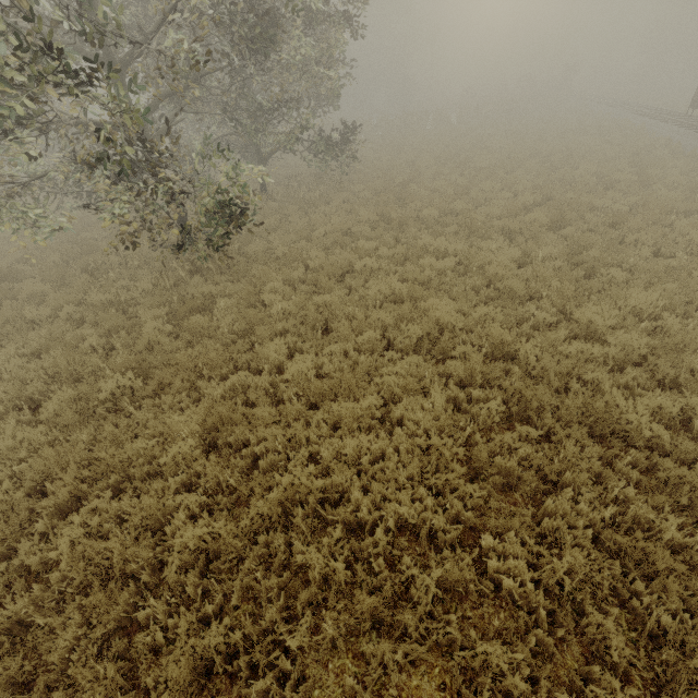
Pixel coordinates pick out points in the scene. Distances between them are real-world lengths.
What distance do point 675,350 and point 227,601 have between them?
24.7 ft

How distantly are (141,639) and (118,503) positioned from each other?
1.61m

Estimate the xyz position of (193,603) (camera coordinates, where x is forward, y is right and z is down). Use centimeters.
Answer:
(390, -174, 284)

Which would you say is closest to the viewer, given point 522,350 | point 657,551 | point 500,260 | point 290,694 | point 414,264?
point 290,694

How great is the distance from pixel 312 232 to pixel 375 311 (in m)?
6.63

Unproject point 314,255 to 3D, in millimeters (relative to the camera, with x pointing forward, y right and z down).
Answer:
(10367, -1021, -2770)

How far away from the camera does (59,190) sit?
10008 millimetres

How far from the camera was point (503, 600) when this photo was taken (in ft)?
12.1

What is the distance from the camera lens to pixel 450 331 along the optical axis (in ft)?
23.2

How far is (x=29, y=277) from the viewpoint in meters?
11.4

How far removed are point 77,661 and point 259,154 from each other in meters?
17.4

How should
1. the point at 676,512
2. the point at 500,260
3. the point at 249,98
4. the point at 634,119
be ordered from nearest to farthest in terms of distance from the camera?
the point at 676,512 → the point at 500,260 → the point at 249,98 → the point at 634,119

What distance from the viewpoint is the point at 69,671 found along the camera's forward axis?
3.11 metres

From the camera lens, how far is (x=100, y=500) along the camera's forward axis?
450 cm

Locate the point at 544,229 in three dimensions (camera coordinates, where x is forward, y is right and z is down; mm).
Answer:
(10578, 5934, -3620)

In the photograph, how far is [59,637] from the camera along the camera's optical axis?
3.41m

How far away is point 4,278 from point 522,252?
15845mm

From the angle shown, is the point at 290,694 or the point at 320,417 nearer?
the point at 290,694

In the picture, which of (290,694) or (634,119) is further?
(634,119)

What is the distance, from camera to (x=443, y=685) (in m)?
3.22

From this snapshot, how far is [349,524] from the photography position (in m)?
4.36

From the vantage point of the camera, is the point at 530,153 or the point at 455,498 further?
the point at 530,153

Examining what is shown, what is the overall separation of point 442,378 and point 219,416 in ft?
12.3
